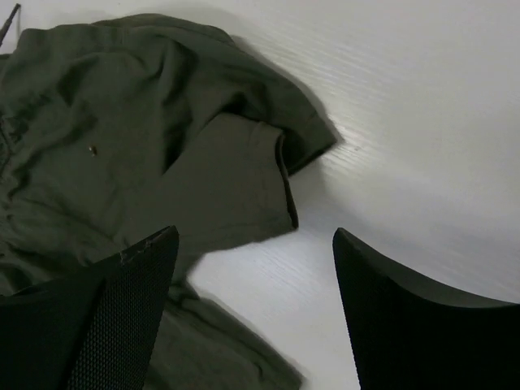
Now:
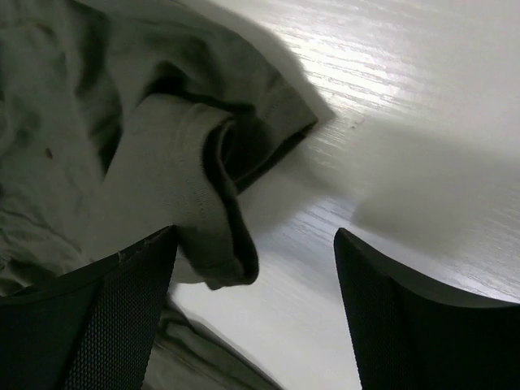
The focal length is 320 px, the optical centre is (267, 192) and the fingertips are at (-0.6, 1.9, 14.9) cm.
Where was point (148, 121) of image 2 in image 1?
[224, 129]
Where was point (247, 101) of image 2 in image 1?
[288, 125]
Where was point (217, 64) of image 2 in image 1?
[271, 100]
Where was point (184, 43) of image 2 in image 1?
[253, 83]
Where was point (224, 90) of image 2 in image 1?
[272, 117]
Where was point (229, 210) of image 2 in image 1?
[285, 187]
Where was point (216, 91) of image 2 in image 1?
[267, 117]
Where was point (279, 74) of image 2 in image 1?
[316, 111]
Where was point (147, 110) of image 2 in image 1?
[222, 122]
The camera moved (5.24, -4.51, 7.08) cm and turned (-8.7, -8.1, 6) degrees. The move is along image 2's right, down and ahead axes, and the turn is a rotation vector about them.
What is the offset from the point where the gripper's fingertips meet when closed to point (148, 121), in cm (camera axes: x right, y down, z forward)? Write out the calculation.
Match in image 1: (224, 129)
Lens distortion: small
Corrected for the turn = (224, 129) rotated by (8.7, 8.1, -6) degrees = (260, 80)
Disparity in x = 260 - 148 = 112 px
Pixels from centre = 260 - 267 = -7 px
Depth = (focal length * move right - pixels from centre * move ahead) / disparity = (320 * 5.24 - (-7) * 7.08) / 112 = (1676.8 - (-49.56)) / 112 = 1726.36 / 112 = 15.4 cm
Right of the camera = (x - centre x) * depth / focal length = (148 - 267) * 15.4 / 320 = -5.7 cm
Down from the camera = (y - centre y) * depth / focal length = (121 - 192) * 15.4 / 320 = -3.4 cm
Offset = (right, down, depth) - fingertips = (-5.7, -3.4, 15.4) - (-0.6, 1.9, 14.9) = (-5.1, -5.3, 0.5) cm
If I closed now, would that point be between the fingertips? no
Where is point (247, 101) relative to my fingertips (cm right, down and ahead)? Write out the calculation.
Match in image 1: (288, 125)
Lens distortion: small
Corrected for the turn = (288, 125) rotated by (8.7, 8.1, -6) degrees = (326, 66)
Disparity in x = 326 - 247 = 79 px
Pixels from centre = 326 - 267 = 59 px
Depth = (focal length * move right - pixels from centre * move ahead) / disparity = (320 * 5.24 - 59 * 7.08) / 79 = (1676.8 - 417.72) / 79 = 1259.08 / 79 = 15.9 cm
Right of the camera = (x - centre x) * depth / focal length = (247 - 267) * 15.9 / 320 = -1.0 cm
Down from the camera = (y - centre y) * depth / focal length = (101 - 192) * 15.9 / 320 = -4.5 cm
Offset = (right, down, depth) - fingertips = (-1.0, -4.5, 15.9) - (-0.6, 1.9, 14.9) = (-0.4, -6.4, 1.0) cm
If I closed now, would that point be between the fingertips? no
